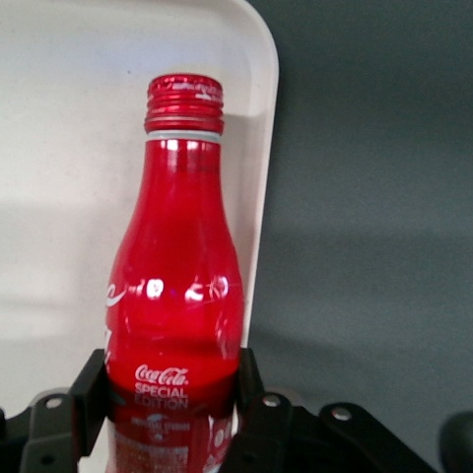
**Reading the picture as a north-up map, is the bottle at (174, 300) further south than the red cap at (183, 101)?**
yes

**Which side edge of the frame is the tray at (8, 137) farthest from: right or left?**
right

